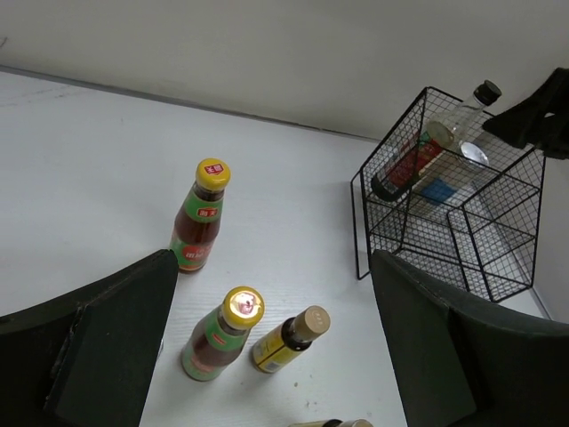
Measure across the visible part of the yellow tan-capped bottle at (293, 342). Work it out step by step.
True span ~ 3.5 cm
Endpoints: (281, 325), (301, 353)
Apparent span = sqrt((301 - 281)**2 + (353 - 325)**2) = 34 px
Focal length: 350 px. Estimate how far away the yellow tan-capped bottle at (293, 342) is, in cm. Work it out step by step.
Distance from the camera = focal length * true span / apparent span = 350 * 3.5 / 34 = 36.0 cm
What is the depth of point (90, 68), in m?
0.570
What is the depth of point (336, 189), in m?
0.670
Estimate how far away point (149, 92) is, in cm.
62.4
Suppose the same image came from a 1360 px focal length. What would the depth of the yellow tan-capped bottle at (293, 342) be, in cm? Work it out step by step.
Distance from the camera = focal length * true span / apparent span = 1360 * 3.5 / 34 = 140.0 cm
